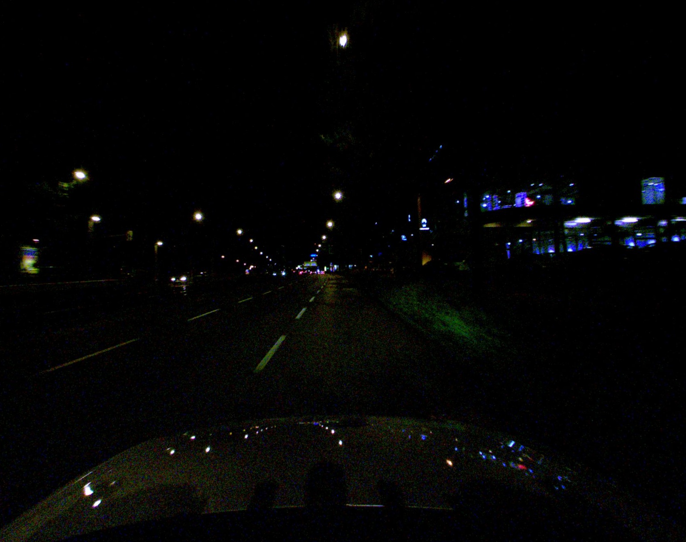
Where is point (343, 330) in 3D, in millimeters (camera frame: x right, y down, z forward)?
(-16, 1396, 9386)

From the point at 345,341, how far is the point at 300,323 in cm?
286

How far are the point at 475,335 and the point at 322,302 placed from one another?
10.6 metres

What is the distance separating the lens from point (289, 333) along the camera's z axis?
29.7ft

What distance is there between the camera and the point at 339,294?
71.6ft

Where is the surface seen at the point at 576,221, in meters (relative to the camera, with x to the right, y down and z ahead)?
(25.75, -5.46, 44.95)

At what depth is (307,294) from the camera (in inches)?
858

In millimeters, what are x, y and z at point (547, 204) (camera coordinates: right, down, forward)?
(18807, -6014, 37219)

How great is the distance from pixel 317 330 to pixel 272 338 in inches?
56.0

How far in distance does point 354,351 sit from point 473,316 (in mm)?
2517

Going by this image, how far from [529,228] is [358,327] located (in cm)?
4359

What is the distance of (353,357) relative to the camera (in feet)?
21.7

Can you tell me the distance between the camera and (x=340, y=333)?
8980 mm

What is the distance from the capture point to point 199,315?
12.5 m

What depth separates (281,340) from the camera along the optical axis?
27.4ft

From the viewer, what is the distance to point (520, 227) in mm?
49445

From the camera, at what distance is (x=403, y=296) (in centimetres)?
1338
